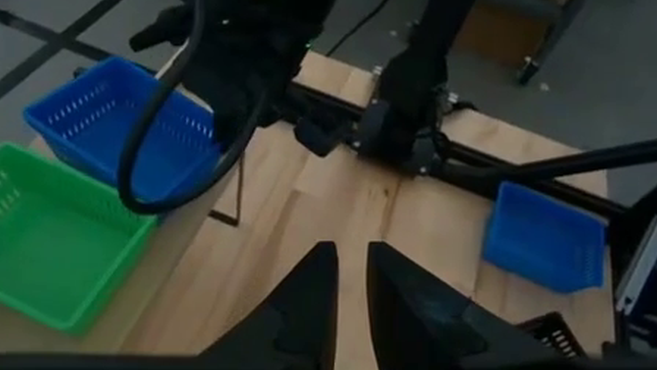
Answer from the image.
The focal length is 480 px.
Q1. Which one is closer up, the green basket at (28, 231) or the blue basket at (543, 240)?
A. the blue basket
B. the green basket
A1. B.

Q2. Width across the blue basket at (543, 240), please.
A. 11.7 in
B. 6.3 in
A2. B.

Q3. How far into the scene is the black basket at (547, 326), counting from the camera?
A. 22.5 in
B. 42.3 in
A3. A.

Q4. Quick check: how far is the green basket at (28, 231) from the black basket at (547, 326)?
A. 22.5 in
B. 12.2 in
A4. A.

